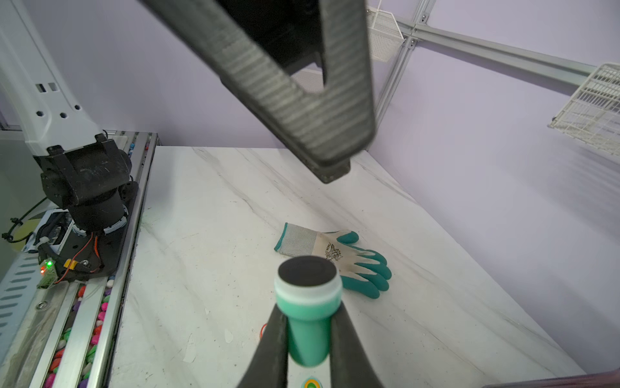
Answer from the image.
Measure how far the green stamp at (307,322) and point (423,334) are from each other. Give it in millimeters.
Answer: 397
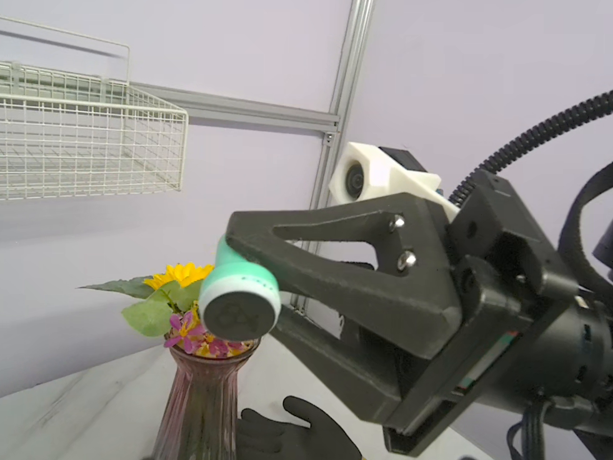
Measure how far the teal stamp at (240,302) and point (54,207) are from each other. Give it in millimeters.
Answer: 531
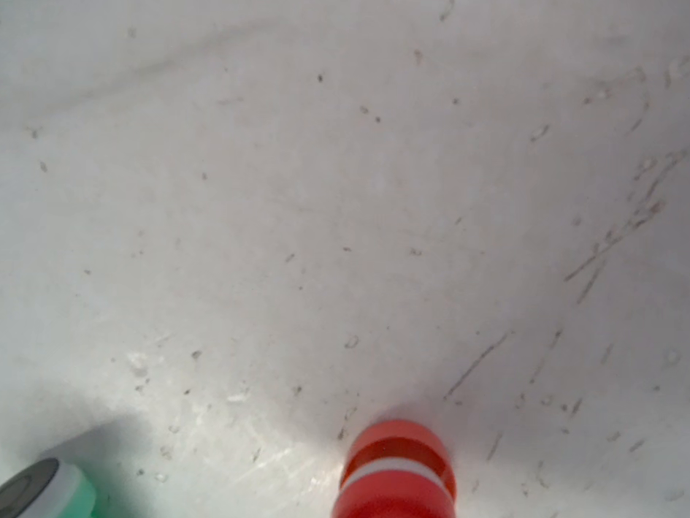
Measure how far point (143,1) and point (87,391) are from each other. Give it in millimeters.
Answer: 82
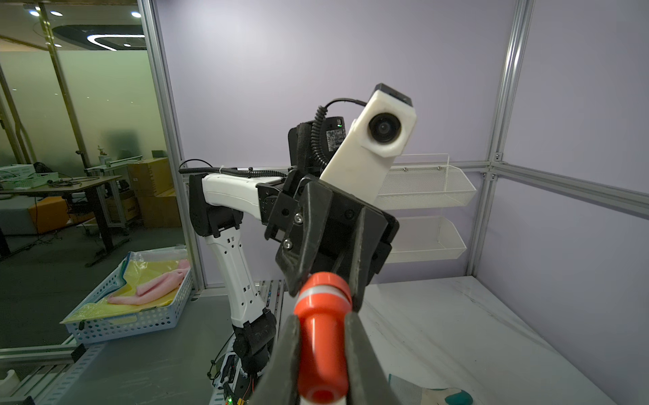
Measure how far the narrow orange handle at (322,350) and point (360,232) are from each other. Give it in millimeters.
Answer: 80
